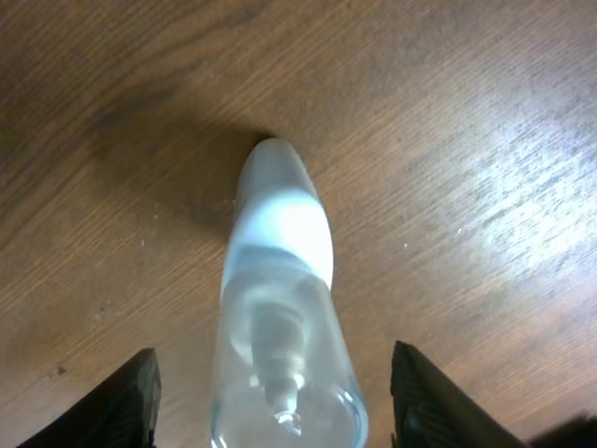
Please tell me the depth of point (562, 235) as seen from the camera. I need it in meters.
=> 0.23 meters, roughly.
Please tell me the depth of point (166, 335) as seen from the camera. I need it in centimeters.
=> 23 centimeters from the camera.
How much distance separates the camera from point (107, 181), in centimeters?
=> Looks like 19 centimeters.
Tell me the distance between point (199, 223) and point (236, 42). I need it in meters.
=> roughly 0.09 meters
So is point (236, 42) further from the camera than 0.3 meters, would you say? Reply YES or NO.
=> NO
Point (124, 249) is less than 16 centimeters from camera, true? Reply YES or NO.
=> NO
